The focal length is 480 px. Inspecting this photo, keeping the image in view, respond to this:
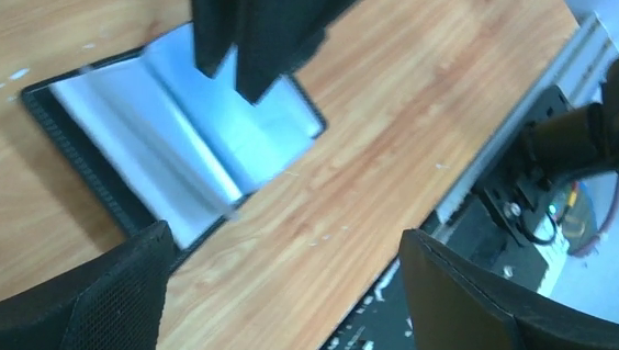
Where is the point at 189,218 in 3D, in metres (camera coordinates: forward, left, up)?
(0.230, 0.059, -0.022)

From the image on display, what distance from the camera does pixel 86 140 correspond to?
20.3 centimetres

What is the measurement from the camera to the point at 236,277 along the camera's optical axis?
0.258 m

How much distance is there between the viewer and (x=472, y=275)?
0.341 ft

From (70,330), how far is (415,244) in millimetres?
92

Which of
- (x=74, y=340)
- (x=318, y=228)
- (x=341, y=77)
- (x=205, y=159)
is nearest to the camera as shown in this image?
(x=74, y=340)

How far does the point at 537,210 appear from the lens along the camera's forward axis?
422 mm

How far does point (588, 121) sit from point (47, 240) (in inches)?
15.68

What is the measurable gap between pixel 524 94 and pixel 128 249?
459 millimetres

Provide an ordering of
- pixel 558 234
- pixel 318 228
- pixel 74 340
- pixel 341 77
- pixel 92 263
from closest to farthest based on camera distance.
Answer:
pixel 74 340, pixel 92 263, pixel 318 228, pixel 341 77, pixel 558 234

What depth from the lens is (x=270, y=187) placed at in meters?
0.285

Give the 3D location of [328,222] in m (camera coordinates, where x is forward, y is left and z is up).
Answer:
(0.303, -0.012, -0.030)

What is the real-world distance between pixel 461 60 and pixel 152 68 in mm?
294

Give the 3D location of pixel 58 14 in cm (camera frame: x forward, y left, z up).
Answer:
(24.1, 13.1, 8.4)

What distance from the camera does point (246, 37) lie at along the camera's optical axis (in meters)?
0.168

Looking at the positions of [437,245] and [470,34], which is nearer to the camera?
[437,245]

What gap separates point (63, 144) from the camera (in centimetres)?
19.8

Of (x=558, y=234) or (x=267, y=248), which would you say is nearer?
(x=267, y=248)

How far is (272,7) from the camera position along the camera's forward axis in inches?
6.33

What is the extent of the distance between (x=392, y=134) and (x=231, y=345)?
19.3 centimetres

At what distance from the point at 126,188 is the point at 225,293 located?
8.1 centimetres

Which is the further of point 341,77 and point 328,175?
point 341,77

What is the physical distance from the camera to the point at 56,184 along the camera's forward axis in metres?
0.219
